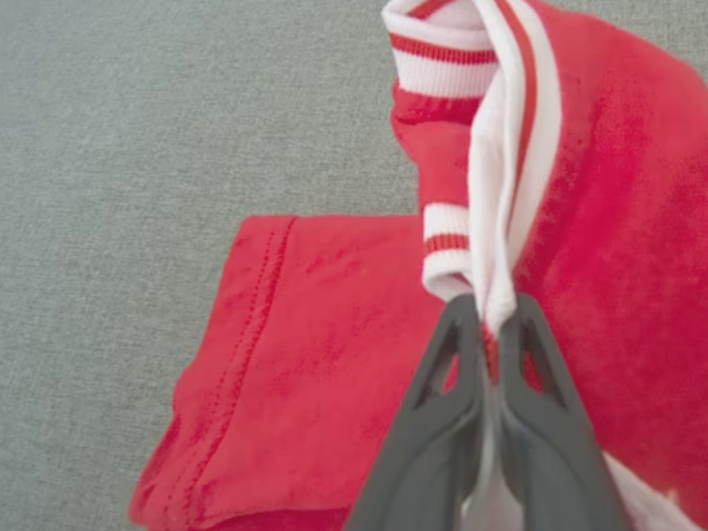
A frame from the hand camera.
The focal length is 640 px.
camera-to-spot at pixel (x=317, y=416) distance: 6.9 inches.
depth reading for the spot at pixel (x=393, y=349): 6.8 inches.
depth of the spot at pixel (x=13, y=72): 14.6 inches.
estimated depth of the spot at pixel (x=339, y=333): 7.4 inches.
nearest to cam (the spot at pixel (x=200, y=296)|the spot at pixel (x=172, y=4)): The spot at pixel (x=200, y=296).
